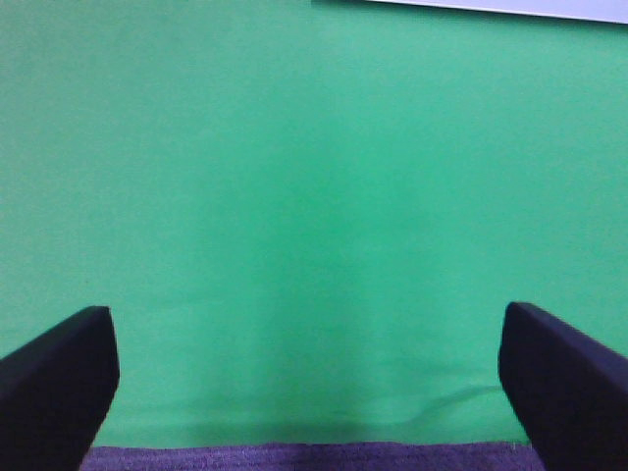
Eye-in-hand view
[request] For my depth test, please say which of the spot at <312, 150> and the spot at <57, 354> is the farther object.
1: the spot at <57, 354> 2: the spot at <312, 150>
[reply] 2
[request] Does the bare green desk near <295, 197> lie farther from the camera than the spot at <124, 432>?
1: Yes 2: No
[reply] 1
[request] Tell me the distance from the viewpoint to the spot at <340, 118>.
1: 75.8 centimeters 2: 38.4 centimeters 3: 149.6 centimeters 4: 19.5 centimeters
[reply] 2
